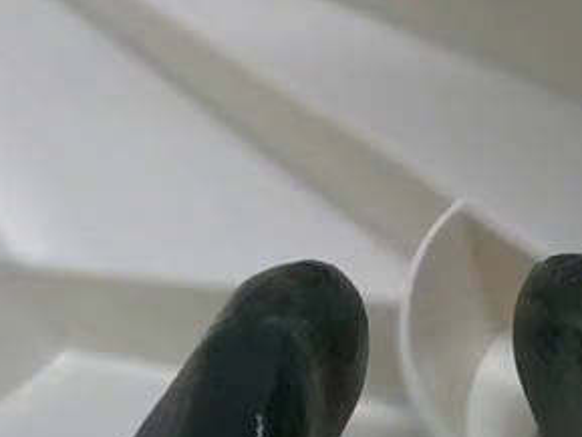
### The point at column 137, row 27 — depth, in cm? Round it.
About 24 centimeters.

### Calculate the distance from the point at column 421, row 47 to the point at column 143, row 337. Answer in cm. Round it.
The distance is about 9 centimeters.

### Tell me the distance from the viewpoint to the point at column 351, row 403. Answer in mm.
Looks like 94 millimeters.

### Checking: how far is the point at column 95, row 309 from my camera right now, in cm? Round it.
Somewhere near 16 centimeters.

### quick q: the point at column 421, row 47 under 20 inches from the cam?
yep

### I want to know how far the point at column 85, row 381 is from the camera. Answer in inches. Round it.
It's roughly 6 inches from the lens.

